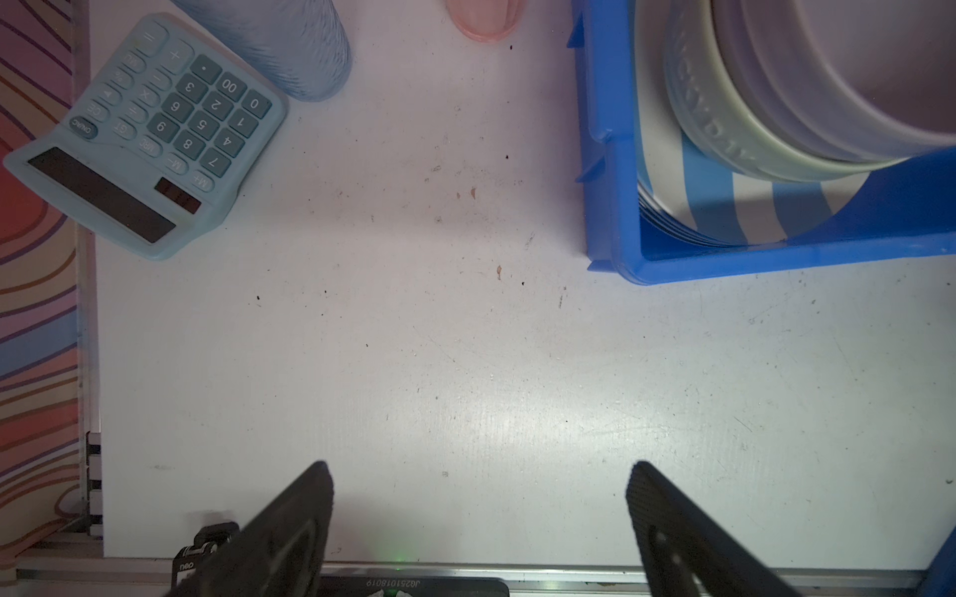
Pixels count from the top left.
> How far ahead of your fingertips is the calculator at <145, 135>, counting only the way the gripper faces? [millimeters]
About 206 mm.
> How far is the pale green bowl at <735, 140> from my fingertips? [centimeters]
About 19.7 cm.
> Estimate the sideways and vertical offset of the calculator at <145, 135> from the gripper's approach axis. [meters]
Left 0.240 m / up 0.075 m.
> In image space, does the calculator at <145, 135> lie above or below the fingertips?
Above.
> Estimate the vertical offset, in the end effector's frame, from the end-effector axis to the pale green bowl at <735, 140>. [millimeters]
Up 76 mm.
